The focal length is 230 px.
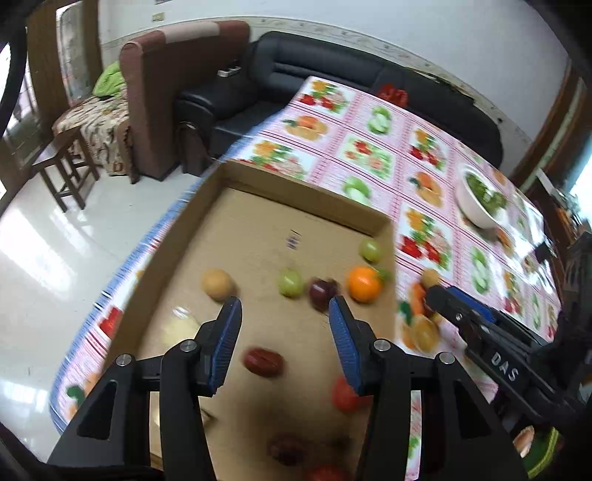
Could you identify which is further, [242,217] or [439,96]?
[439,96]

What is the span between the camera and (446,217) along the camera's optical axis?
31.4 centimetres

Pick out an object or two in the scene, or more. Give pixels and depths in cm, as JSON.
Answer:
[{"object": "dark plum", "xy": [321, 291], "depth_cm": 18.8}, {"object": "shallow brown cardboard box", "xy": [259, 236], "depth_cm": 23.2}]

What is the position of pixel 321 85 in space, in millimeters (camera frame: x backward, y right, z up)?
(-406, 79, 340)

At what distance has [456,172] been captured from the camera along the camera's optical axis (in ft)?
1.244

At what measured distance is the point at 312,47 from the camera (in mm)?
1018

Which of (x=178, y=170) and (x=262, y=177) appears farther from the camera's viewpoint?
(x=178, y=170)

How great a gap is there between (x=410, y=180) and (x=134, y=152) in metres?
1.465

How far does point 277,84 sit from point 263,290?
1.370 meters

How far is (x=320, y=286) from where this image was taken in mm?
189

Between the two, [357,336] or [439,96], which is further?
[439,96]

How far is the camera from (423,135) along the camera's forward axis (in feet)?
1.291

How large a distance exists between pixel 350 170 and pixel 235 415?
33.7 cm

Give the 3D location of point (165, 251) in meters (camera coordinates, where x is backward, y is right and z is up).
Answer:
(-0.179, -0.103, -0.008)

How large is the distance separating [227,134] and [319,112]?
0.756m

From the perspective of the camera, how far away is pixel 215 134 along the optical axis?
3.388ft

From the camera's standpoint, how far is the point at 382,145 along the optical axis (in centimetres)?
38.1

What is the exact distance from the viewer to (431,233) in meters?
0.288
